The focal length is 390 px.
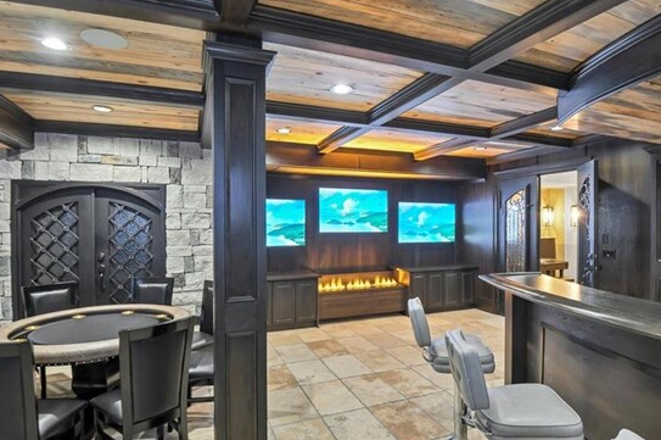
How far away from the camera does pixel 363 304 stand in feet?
21.2

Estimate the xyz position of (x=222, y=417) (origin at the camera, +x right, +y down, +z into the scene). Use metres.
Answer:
(-0.61, 1.11, 2.16)

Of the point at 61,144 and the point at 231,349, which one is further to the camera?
the point at 61,144

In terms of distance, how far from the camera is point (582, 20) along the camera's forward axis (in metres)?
1.87

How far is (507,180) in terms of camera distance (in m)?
6.41

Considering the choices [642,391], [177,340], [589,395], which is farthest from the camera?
[177,340]

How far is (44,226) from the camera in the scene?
14.8 ft

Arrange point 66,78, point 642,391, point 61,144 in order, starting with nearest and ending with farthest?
point 642,391 → point 66,78 → point 61,144

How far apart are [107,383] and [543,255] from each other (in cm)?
953

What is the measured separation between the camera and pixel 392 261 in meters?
7.18

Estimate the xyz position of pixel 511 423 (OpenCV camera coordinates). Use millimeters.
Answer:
(801, 897, 1657)

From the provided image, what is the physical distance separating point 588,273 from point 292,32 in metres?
4.43

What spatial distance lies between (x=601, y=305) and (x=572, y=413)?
0.60 m

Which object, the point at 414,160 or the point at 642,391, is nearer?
the point at 642,391

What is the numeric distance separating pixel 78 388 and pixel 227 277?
5.91 feet

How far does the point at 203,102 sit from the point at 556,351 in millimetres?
3362

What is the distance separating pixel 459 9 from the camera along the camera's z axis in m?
2.00

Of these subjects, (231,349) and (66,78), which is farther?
(66,78)

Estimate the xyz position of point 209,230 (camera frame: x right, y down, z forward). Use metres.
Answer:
(-1.56, 0.15, 5.05)

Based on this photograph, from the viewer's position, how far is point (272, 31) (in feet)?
6.81

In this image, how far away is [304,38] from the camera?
6.98ft

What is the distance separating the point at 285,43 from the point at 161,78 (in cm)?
136

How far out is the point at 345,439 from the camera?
2813mm
